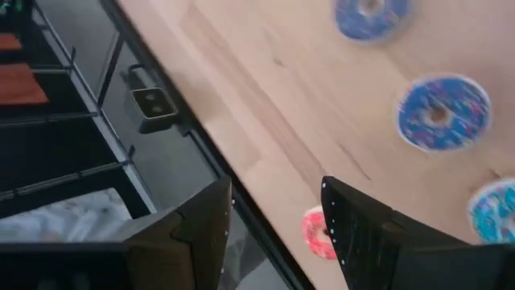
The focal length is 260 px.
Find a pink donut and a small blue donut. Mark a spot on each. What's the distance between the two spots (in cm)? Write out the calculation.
Pink donut: pixel (315, 234), depth ≈ 22.9 cm
Small blue donut: pixel (367, 25), depth ≈ 16.9 cm
Offset in the image plane ≈ 15.8 cm
Depth offset = 22.9 - 16.9 = 6.0 cm
Straight-line distance = √(offset in the image plane² + depth offset²) = √(15.8² + 6.0²) = 16.9 cm
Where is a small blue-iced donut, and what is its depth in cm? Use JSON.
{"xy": [492, 202], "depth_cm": 14.9}
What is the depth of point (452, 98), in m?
0.152
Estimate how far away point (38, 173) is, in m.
1.729
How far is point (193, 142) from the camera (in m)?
0.316
